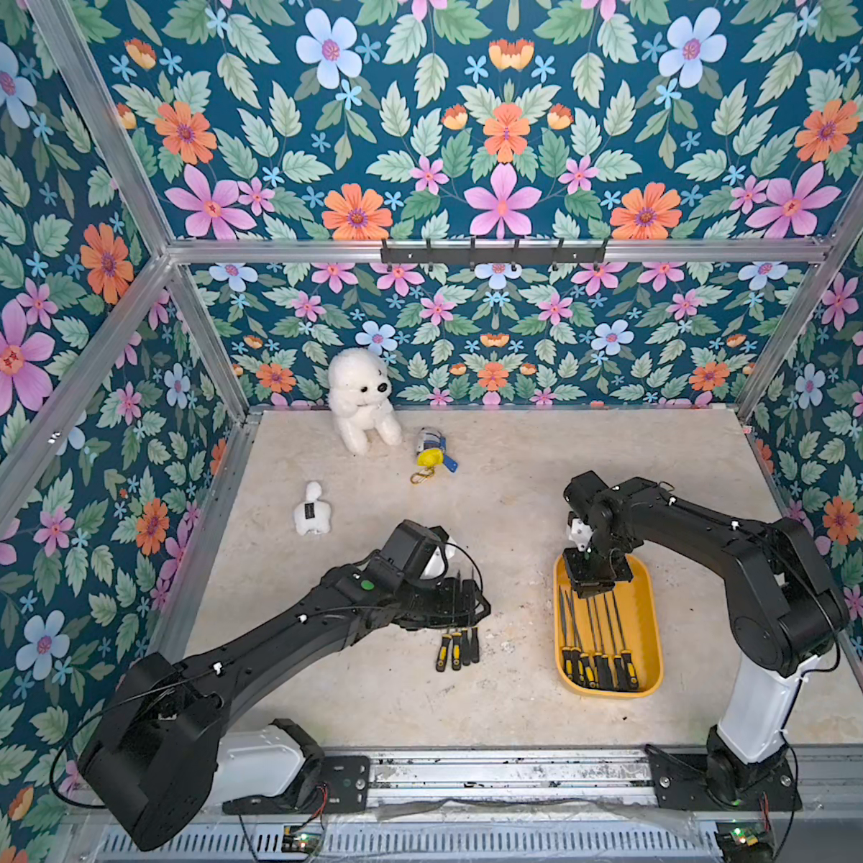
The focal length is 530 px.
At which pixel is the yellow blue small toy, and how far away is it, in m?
(429, 448), 1.099 m
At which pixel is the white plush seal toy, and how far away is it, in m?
(359, 386), 1.032 m
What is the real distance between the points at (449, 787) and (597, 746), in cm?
23.1
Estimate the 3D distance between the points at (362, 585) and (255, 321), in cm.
71.0
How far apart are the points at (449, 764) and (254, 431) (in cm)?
81.2
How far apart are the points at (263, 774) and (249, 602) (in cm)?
39.0
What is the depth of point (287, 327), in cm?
109.8
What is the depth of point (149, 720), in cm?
47.1
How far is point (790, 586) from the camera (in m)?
0.544
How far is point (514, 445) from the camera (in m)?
1.164
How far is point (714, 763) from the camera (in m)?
0.671
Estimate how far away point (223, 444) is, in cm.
122.4
